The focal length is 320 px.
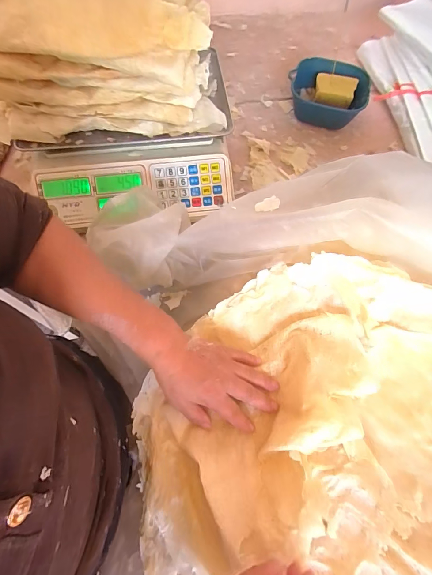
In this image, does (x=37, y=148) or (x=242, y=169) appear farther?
(x=242, y=169)

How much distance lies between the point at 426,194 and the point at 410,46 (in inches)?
17.72

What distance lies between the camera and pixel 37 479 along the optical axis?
0.203 meters

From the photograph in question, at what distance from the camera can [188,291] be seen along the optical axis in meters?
0.494

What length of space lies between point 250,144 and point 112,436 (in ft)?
1.770

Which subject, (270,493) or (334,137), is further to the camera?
(334,137)

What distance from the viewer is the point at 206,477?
0.339m

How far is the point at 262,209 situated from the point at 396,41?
56.7 centimetres

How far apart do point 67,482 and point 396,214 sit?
41.4 centimetres

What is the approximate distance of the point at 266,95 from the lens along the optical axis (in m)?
0.655

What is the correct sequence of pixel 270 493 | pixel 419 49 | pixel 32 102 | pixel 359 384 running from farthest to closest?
pixel 419 49 → pixel 32 102 → pixel 359 384 → pixel 270 493

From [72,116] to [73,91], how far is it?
1.35 inches

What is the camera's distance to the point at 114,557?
379 mm

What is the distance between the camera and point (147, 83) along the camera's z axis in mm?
442

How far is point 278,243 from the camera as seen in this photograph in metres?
0.403

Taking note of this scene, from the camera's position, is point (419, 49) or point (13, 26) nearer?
point (13, 26)

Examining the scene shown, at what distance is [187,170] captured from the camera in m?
0.498

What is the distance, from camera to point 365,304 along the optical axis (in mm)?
425

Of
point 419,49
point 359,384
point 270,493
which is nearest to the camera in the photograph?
point 270,493

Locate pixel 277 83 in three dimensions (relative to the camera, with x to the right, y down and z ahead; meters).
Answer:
(0.137, -0.453, 0.691)

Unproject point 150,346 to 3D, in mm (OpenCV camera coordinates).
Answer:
(-69, 62, 336)

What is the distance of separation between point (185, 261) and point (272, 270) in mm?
137

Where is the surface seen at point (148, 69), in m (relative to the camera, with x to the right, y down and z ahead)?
(-0.089, -0.291, 0.415)
